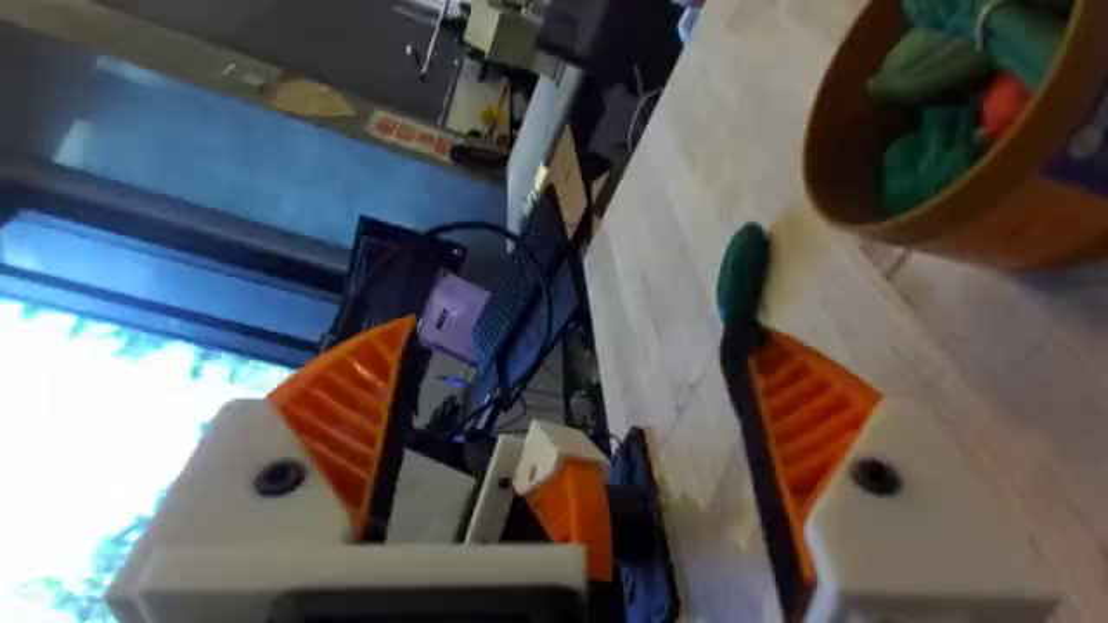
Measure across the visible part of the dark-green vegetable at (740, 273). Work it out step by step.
True size ≈ 3.7 cm
Endpoints: (719, 269), (764, 279)
Apparent size = √((764 - 719)² + (279 - 269)²) = 46 px
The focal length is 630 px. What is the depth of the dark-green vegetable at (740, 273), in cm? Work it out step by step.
Distance from the camera = focal length × true size / apparent size = 630 × 3.7 / 46 = 50.7 cm
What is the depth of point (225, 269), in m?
3.368
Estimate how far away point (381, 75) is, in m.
6.043
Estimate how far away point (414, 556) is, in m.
0.117
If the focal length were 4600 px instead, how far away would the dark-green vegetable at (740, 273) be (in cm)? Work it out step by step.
Distance from the camera = focal length × true size / apparent size = 4600 × 3.7 / 46 = 370.0 cm
